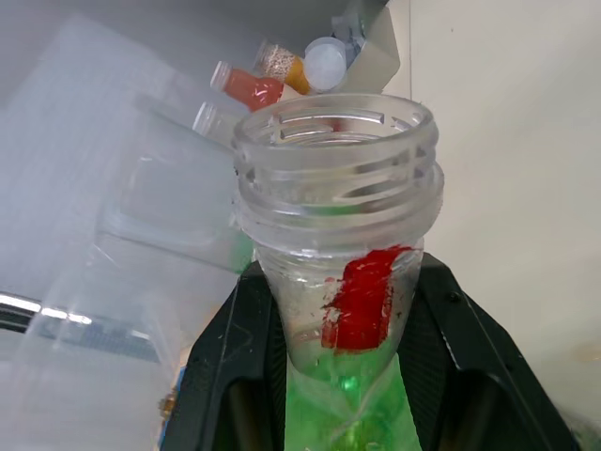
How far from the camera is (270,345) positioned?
0.215ft

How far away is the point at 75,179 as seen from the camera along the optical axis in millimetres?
592

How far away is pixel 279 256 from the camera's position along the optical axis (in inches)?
2.63

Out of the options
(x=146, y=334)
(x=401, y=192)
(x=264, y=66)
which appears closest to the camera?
(x=401, y=192)

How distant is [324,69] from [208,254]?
0.846 feet

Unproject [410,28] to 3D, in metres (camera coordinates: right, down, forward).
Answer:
(0.137, -0.243, 0.454)

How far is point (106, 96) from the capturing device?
66.8 centimetres

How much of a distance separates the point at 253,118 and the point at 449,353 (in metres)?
0.057

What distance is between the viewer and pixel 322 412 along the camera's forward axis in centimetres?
8.5

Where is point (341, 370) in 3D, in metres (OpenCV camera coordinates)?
(0.008, 0.029, 0.075)

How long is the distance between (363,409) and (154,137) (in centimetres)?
43.2

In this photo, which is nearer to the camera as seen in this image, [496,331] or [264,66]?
[496,331]

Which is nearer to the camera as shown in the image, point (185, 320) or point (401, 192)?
point (401, 192)

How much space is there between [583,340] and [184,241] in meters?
0.361

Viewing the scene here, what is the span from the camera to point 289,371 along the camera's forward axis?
0.264 feet

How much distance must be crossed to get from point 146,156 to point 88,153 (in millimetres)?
254

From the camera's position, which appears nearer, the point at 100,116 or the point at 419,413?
the point at 419,413

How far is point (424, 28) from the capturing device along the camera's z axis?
0.421 m

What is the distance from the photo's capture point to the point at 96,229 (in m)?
0.439

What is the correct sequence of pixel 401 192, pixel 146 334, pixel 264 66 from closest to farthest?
1. pixel 401 192
2. pixel 146 334
3. pixel 264 66

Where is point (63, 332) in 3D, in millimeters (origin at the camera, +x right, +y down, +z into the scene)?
(-226, 101, 352)

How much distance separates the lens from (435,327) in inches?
2.55

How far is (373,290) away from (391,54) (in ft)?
1.475
